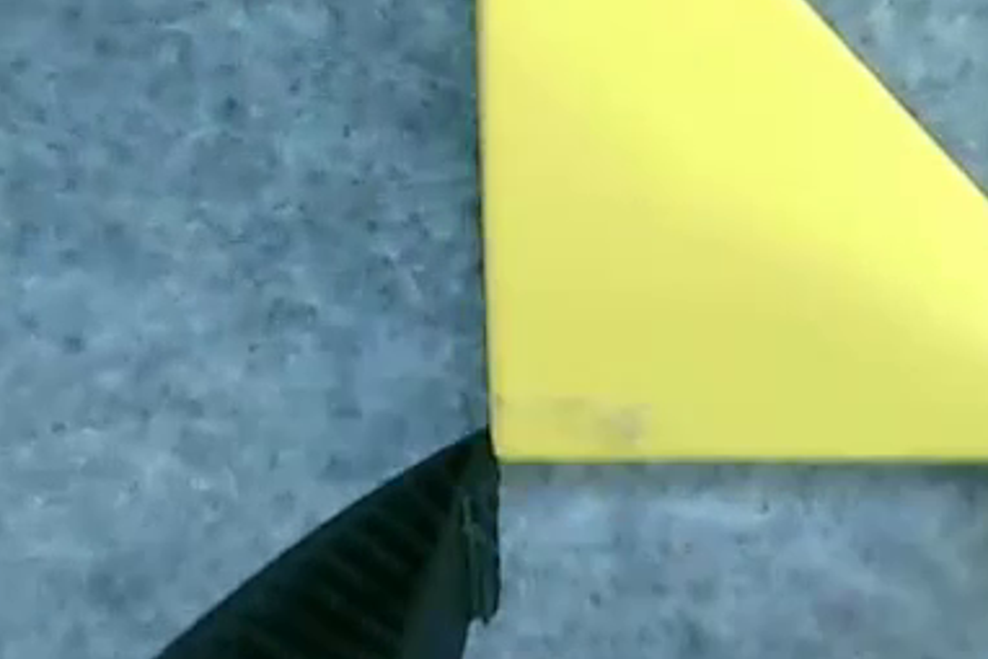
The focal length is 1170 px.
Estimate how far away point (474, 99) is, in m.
0.11
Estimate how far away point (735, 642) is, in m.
0.13
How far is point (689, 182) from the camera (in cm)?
10.1
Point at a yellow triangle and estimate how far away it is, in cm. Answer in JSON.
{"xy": [743, 264], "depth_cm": 10.4}
